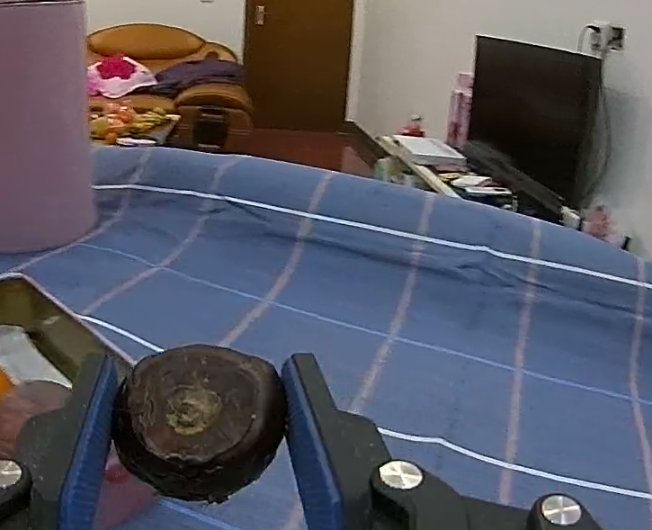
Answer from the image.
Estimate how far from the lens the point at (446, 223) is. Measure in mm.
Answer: about 416 millimetres
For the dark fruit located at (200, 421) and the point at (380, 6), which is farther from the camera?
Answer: the point at (380, 6)
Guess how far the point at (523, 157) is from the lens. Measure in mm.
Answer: about 1786 millimetres
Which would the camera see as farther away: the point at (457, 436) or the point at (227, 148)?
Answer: the point at (227, 148)
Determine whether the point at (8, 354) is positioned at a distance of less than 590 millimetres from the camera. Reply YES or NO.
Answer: YES
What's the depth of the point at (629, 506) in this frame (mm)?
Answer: about 237 millimetres
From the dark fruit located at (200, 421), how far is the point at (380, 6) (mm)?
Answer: about 4127 millimetres
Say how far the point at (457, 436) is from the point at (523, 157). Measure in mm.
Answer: about 1685 millimetres
